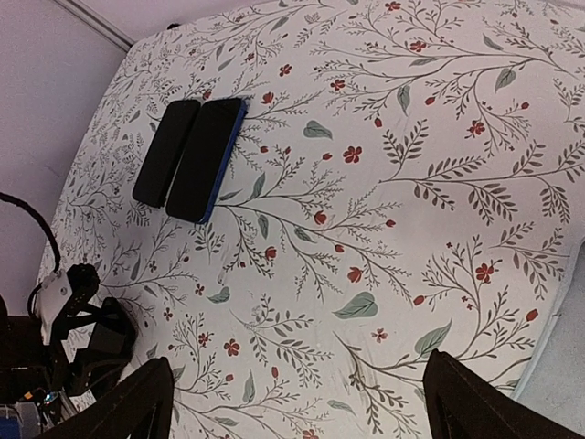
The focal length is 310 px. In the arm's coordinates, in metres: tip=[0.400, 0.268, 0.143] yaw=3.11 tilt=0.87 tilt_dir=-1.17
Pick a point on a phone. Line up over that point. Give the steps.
Phone: pixel (218, 123)
Going straight down, the gripper lands at: (381, 343)
Error right in the picture ≈ -0.153 m
Error up in the picture ≈ 0.229 m
Picture right, in the arm's axes = (cos(yaw), sin(yaw)) = (cos(3.11), sin(3.11)) = (-1.000, 0.032)
Picture up, in the arm's axes = (-sin(yaw), cos(yaw)) = (-0.032, -1.000)
Move = error right · picture right + error up · picture up = -0.153 · (-1.000, 0.032) + 0.229 · (-0.032, -1.000) = (0.146, -0.234) m
Goal = tip + move = (0.400, 0.268) + (0.146, -0.234) = (0.546, 0.034) m
Distance to move = √(0.146² + (-0.234)²) = 0.276 m
Lined up already (within 0.02 m)? 0.276 ≥ 0.02, so no
